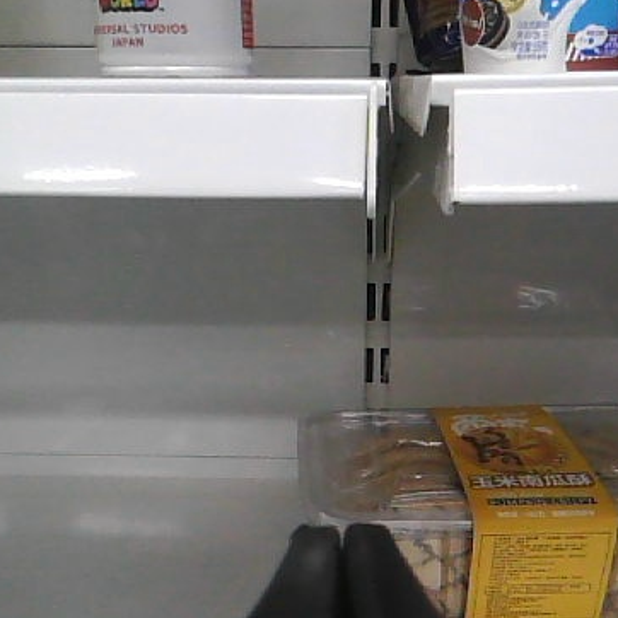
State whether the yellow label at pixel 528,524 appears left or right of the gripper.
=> right
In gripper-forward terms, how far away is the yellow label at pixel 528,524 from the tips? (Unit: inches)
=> 10.3
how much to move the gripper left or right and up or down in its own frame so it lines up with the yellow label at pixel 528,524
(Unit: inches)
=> right 3.8 and down 5.8
